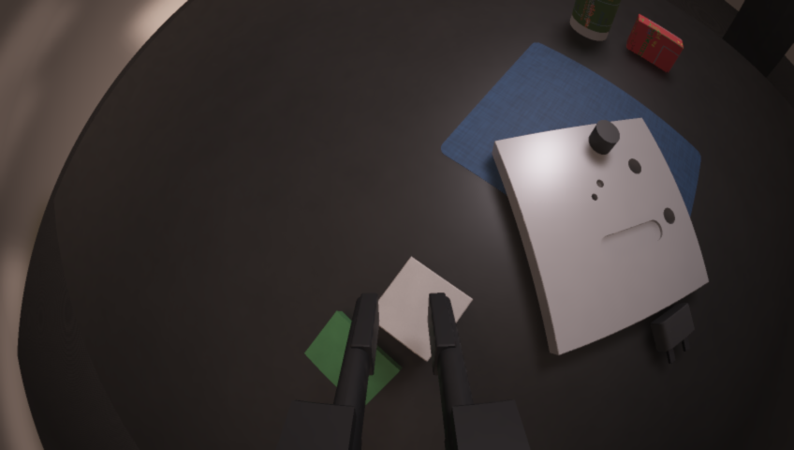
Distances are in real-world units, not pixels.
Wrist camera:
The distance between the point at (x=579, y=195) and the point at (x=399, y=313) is 6.7 inches.
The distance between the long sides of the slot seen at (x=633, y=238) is 0.7 inches.
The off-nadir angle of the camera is 21 deg.
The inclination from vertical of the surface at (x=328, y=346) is 76 deg.
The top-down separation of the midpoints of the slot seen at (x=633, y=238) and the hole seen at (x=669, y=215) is 2.1 inches.
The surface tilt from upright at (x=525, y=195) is 90 deg.
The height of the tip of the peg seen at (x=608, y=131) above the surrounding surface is 0.8 inches.
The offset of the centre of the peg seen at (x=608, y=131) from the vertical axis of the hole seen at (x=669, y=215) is 3.8 inches.
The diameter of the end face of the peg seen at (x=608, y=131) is 1.0 inches.
